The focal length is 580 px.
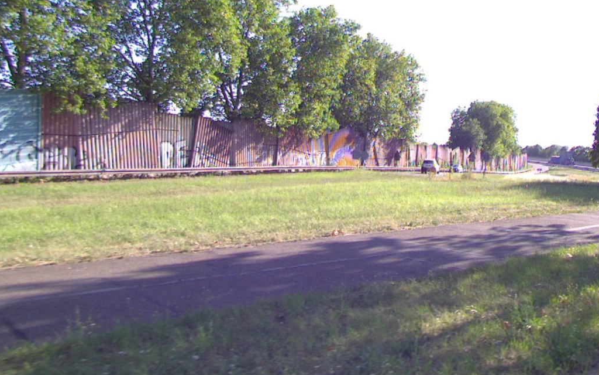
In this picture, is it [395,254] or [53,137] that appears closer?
[395,254]

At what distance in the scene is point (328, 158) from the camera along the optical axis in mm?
64191

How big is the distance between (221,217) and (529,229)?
6.83 m

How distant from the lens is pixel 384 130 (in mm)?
74440

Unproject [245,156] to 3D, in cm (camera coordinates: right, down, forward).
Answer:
(-450, -253, 5004)

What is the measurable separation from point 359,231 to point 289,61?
132 ft

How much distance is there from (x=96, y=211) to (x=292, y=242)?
7391 millimetres

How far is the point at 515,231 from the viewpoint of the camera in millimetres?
11605

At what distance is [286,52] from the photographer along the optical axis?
49459 mm

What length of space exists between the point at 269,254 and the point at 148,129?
33.1m

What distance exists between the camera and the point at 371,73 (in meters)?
65.5

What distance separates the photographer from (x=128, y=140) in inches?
1525

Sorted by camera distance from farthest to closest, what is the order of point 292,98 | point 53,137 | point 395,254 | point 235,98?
1. point 292,98
2. point 235,98
3. point 53,137
4. point 395,254

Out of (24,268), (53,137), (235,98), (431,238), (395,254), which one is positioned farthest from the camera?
(235,98)

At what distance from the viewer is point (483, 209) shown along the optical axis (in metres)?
16.3

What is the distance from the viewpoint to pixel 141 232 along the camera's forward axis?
11071 mm

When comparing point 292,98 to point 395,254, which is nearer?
point 395,254

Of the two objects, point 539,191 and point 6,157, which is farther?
point 6,157

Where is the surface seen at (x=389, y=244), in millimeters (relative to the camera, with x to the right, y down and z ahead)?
(1561, 948, 9938)

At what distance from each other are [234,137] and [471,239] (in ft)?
129

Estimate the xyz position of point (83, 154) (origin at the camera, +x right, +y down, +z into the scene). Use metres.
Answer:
(-12.58, -1.87, 35.85)

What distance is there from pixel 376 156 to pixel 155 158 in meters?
41.2

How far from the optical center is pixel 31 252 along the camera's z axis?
8.94 metres
